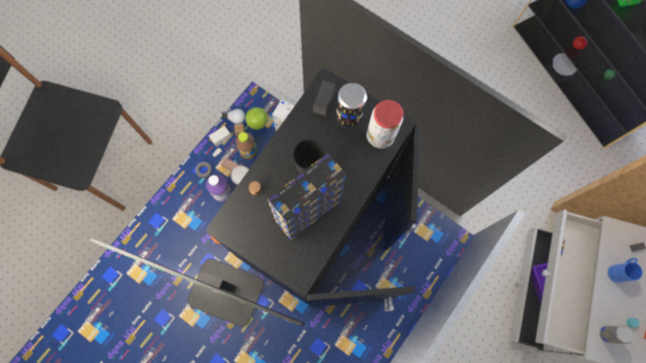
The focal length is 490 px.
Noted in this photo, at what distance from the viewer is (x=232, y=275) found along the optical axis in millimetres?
1649

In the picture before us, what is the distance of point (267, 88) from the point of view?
9.025ft

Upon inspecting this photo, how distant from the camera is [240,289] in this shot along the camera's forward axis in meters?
1.638

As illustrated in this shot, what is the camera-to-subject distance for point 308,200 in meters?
0.981

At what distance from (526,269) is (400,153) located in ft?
4.360

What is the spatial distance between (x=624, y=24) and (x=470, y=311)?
1.490 metres

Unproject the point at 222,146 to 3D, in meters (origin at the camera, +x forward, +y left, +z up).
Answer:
(1.786, 0.366, 0.129)

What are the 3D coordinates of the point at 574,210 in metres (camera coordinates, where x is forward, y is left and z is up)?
(2.439, -1.240, -0.141)

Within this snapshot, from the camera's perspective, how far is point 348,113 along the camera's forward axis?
118.4 centimetres

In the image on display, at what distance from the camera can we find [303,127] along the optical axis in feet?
4.151

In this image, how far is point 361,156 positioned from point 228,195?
0.630m

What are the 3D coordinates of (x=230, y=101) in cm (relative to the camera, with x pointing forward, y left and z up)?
(272.6, 51.3, 44.4)

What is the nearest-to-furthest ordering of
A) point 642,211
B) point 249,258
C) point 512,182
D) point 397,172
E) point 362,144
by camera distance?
point 249,258 < point 362,144 < point 397,172 < point 642,211 < point 512,182

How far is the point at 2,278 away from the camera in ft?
8.016

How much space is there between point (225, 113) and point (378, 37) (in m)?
0.600

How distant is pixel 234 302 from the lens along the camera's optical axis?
5.335 feet

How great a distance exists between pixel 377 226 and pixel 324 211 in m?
0.571

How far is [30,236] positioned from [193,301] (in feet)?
4.547

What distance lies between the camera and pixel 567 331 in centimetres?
206.6

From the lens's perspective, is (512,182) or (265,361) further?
(512,182)

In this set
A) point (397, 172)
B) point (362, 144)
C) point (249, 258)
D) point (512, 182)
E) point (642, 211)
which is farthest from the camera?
point (512, 182)

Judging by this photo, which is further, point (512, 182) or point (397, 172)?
point (512, 182)
